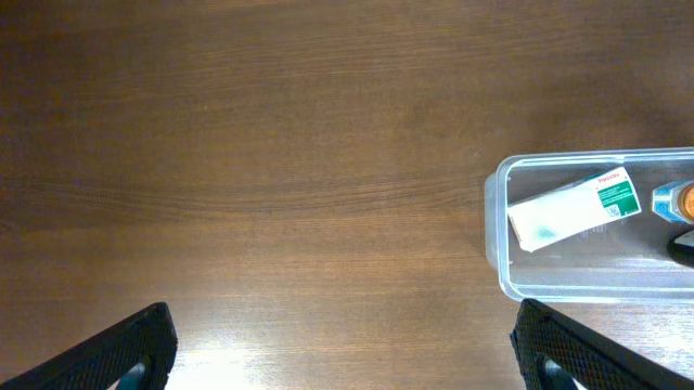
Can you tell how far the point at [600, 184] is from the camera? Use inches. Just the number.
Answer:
14.4
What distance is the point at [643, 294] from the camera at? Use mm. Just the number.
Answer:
392
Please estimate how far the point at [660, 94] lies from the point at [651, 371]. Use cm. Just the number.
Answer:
46.7
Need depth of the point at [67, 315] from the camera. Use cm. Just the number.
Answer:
48.9
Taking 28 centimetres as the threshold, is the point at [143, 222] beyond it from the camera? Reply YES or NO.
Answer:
YES
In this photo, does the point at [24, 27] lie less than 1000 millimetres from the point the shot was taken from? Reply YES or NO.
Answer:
YES
